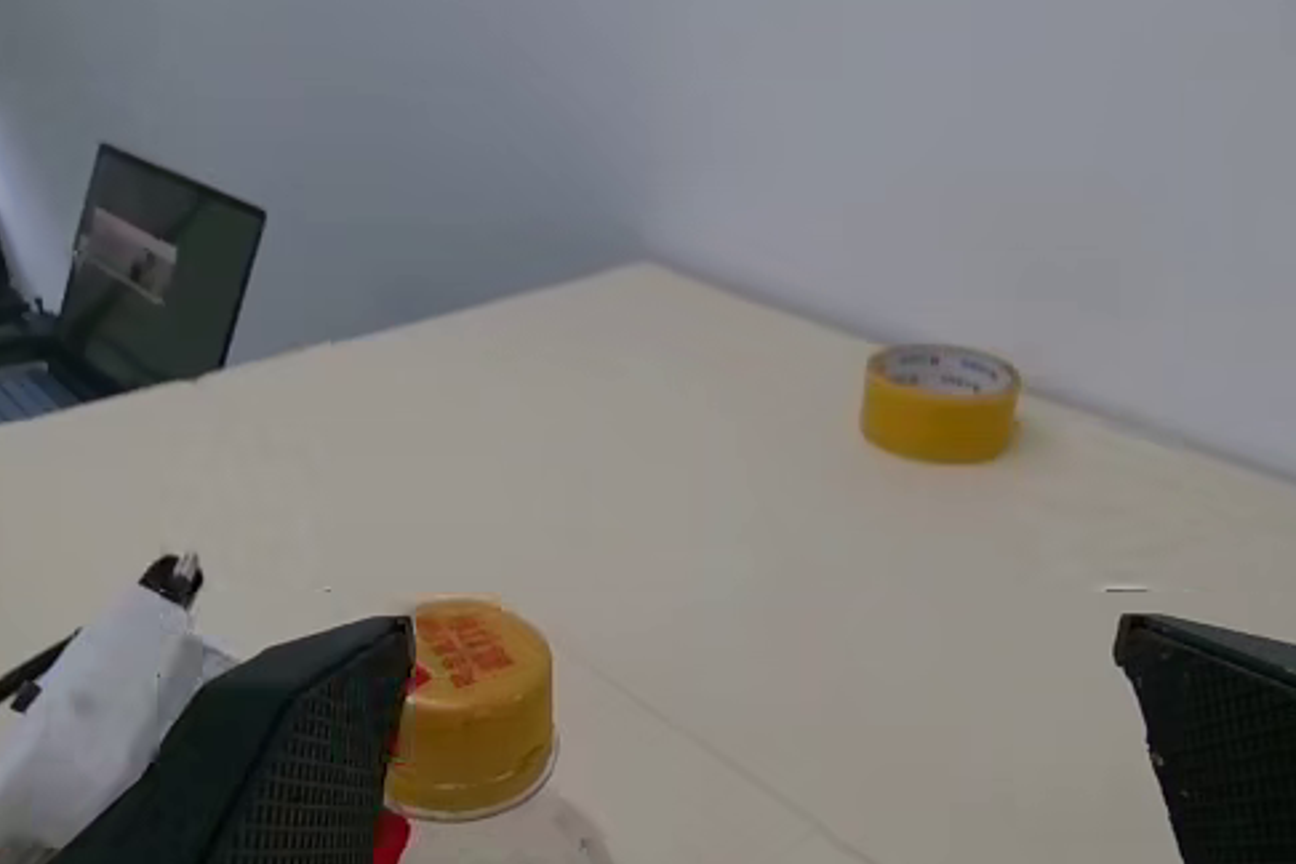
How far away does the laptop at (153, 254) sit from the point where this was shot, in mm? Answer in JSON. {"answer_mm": 948}
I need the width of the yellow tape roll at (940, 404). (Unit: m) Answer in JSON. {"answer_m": 0.084}
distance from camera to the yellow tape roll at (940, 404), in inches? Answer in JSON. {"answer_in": 22.7}
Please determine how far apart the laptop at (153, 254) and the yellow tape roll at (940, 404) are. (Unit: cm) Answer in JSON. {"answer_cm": 73.8}
